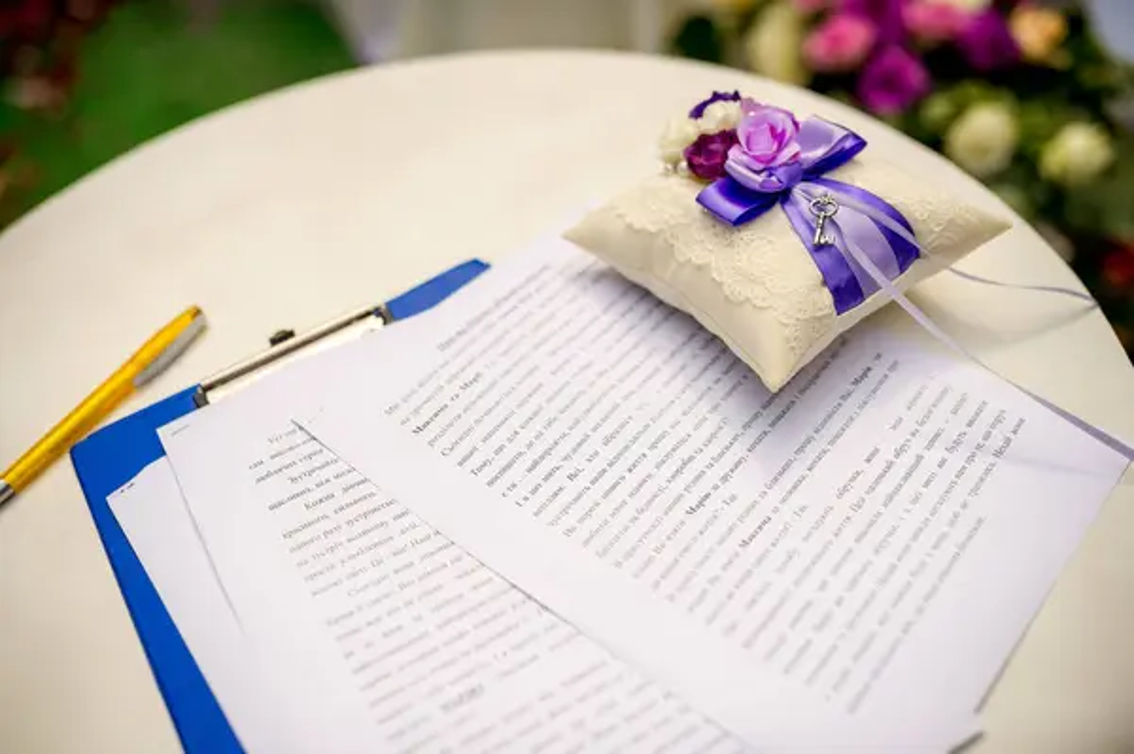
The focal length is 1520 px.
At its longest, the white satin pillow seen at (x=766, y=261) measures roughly 18.7 cm.
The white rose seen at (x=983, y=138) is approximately 4.8 cm in width.
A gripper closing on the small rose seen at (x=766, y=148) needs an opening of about 2.8 cm.
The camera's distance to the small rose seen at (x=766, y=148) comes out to 64.7 cm.
